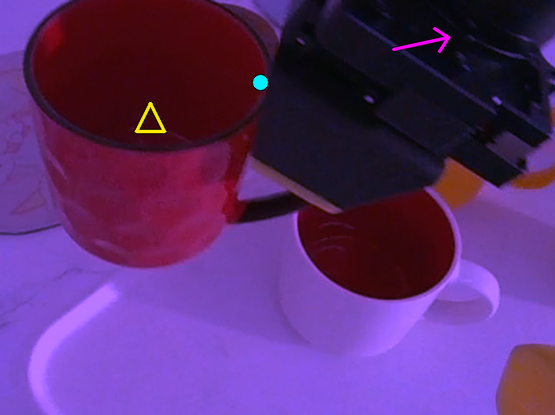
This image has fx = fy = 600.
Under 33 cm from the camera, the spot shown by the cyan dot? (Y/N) Y
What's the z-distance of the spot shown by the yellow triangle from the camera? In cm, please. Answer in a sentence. From the lens, the spot shown by the yellow triangle is about 27.9 cm away.
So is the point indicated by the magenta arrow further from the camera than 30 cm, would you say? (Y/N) N
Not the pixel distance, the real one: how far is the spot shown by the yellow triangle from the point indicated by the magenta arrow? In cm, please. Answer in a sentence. A straight line from the spot shown by the yellow triangle to the point indicated by the magenta arrow would be 16.9 cm long.
